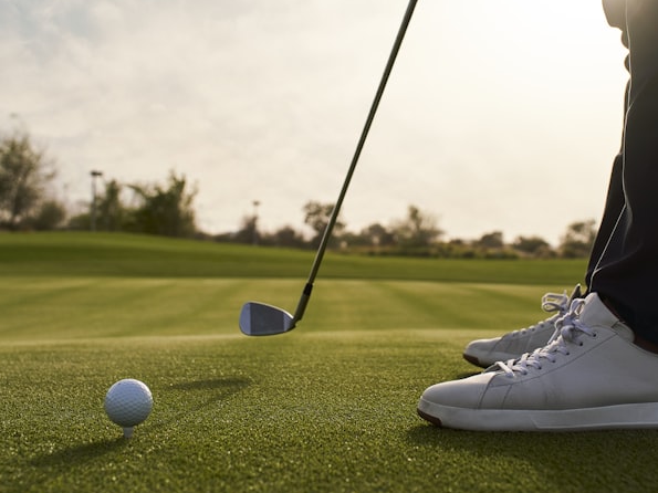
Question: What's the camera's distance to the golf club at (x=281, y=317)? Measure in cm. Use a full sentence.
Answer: The camera sees the golf club at (x=281, y=317) at a depth of 130.1 centimeters.

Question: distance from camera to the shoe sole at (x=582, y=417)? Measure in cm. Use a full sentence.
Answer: The shoe sole at (x=582, y=417) appears at a camera distance of 68.9 centimeters.

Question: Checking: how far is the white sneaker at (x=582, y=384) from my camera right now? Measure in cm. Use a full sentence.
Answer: The white sneaker at (x=582, y=384) sits 70.0 centimeters from the camera.

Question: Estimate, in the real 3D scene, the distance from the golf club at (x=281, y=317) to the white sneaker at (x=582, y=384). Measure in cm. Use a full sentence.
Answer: The segment joining the golf club at (x=281, y=317) and the white sneaker at (x=582, y=384) has a length of 69.4 centimeters.

